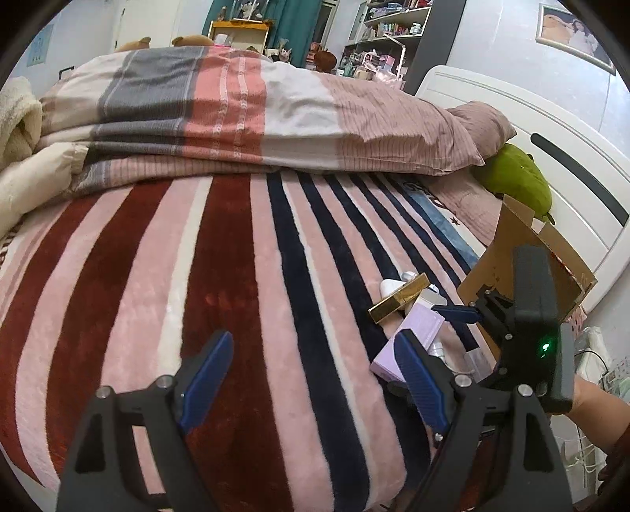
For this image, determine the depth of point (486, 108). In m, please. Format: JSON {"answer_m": 0.491}
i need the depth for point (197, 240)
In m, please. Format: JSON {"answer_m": 0.279}
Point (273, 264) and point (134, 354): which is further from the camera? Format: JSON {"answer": "point (273, 264)"}
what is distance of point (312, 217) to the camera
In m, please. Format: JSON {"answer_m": 0.387}
